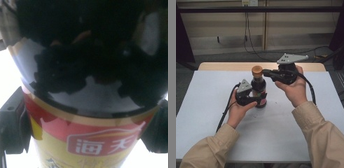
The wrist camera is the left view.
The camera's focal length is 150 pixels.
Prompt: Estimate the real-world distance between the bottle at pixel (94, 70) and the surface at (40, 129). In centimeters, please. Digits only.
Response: 3.8

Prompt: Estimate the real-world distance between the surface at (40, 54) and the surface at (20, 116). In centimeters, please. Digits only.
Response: 4.6

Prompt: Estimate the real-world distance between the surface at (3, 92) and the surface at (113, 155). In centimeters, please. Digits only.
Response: 21.6

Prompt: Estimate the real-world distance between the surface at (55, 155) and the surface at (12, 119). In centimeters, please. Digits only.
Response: 2.6

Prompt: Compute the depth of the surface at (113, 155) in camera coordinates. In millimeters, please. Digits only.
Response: 66

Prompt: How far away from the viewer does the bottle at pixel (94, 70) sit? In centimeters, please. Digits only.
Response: 3.9

